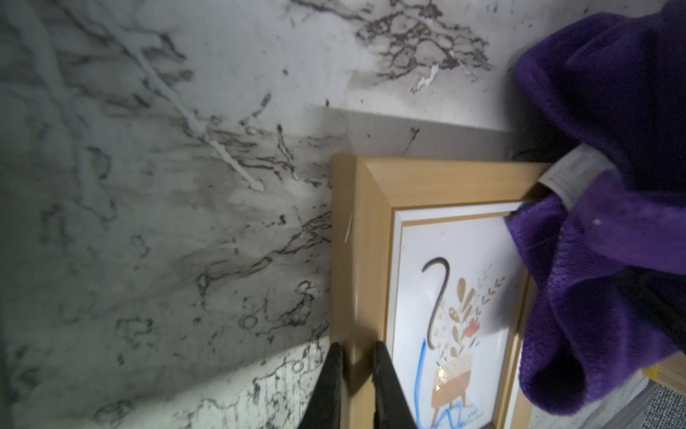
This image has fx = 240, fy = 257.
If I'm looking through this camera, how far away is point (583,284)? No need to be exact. 108 mm.
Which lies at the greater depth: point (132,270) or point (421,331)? Point (421,331).
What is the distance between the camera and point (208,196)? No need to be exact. 73 mm.
